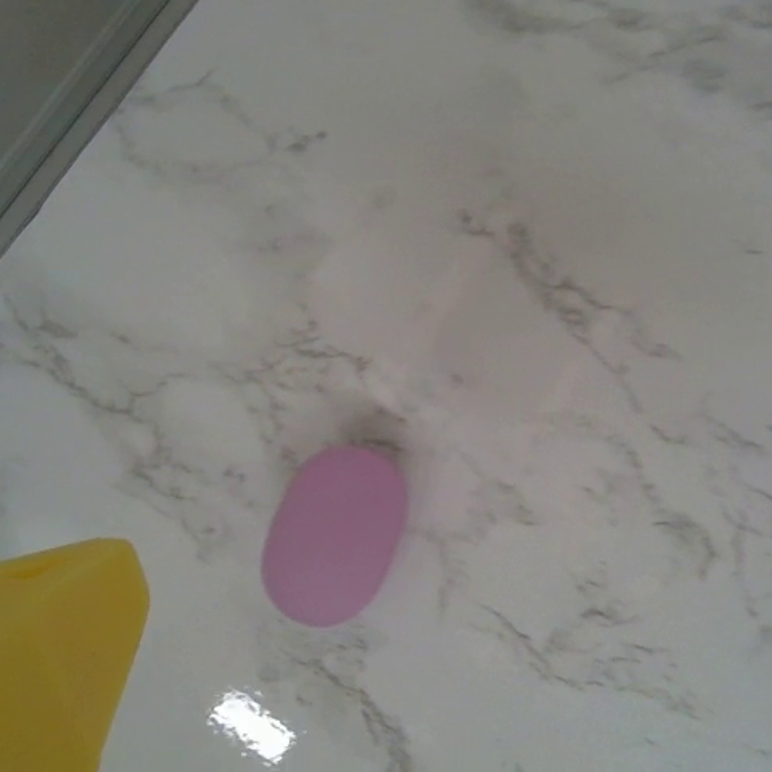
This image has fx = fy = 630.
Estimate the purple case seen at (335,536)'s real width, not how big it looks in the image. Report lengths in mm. 41 mm
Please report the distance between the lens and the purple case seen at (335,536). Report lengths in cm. 20.2 cm
